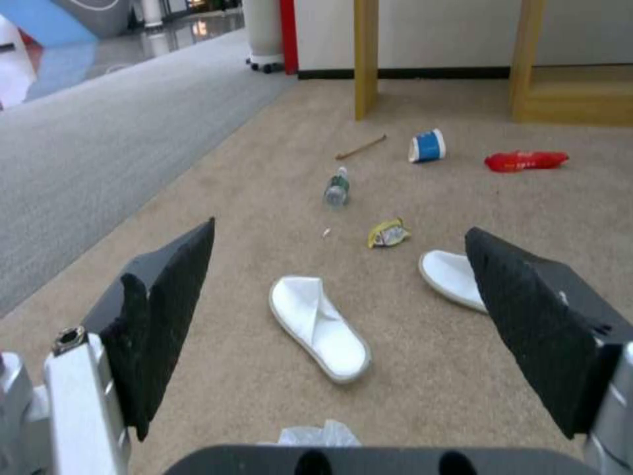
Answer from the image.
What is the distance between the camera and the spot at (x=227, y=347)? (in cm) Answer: 62 cm
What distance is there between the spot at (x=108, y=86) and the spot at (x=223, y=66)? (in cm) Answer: 96 cm
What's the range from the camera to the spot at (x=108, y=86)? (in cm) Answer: 264 cm
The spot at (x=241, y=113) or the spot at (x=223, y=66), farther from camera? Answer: the spot at (x=223, y=66)
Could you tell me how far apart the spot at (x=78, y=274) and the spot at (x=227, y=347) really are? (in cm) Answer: 51 cm
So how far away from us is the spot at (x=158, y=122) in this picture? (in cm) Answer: 176 cm
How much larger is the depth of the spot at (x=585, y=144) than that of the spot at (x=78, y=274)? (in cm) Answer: 24 cm
